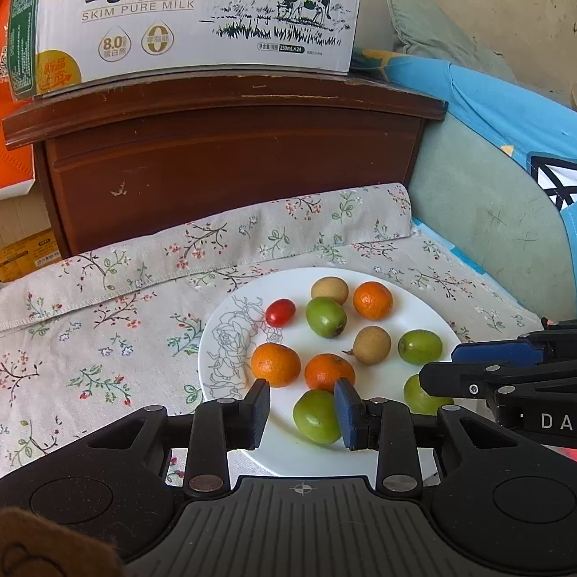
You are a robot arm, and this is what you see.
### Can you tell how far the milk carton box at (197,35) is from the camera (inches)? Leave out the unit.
8.7

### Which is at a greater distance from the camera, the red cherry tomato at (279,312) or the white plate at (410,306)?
white plate

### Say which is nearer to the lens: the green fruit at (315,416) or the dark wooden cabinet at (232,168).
green fruit

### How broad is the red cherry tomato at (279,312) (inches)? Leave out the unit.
0.8

